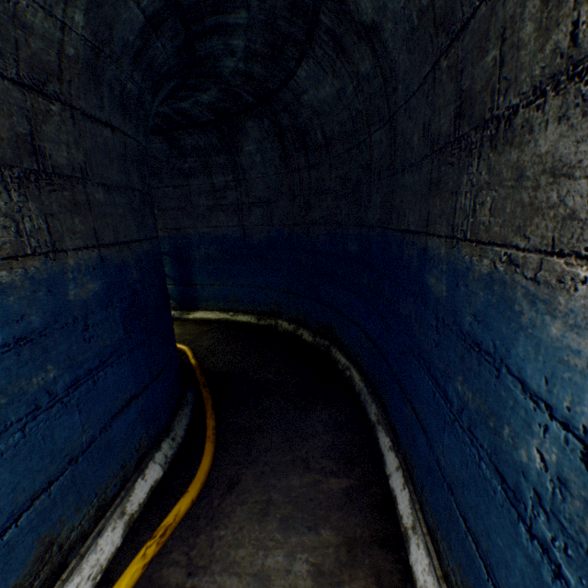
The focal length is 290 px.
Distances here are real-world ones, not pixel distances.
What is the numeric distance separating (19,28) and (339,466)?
2.79 metres

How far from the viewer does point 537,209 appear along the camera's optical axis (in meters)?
0.67

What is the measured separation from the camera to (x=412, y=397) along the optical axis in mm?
1643

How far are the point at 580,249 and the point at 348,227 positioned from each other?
2415mm

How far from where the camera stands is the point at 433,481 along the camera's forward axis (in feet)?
4.47

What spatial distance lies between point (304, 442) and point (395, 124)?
2.29 metres

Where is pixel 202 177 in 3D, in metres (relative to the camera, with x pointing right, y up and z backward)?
(-1.43, 1.82, -4.61)

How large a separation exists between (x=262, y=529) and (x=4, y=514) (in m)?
1.18

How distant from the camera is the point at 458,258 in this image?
1.06 metres

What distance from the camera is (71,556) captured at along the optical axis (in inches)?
54.8

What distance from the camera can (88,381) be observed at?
152 cm

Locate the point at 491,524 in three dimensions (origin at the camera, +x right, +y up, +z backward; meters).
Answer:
(0.60, -0.70, -0.89)

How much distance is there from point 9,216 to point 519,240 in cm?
173

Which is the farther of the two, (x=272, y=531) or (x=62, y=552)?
(x=272, y=531)

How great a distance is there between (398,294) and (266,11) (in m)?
2.12

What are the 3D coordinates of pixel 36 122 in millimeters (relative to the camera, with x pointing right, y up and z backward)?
(-1104, 734, -1260)

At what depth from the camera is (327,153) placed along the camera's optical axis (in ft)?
10.2

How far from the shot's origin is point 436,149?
123 cm

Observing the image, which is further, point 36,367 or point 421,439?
point 421,439

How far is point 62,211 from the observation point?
138cm

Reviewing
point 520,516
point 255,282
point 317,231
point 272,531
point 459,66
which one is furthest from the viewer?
point 255,282

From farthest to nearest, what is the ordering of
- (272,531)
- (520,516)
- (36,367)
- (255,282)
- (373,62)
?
1. (255,282)
2. (373,62)
3. (272,531)
4. (36,367)
5. (520,516)

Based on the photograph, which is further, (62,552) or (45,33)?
(62,552)
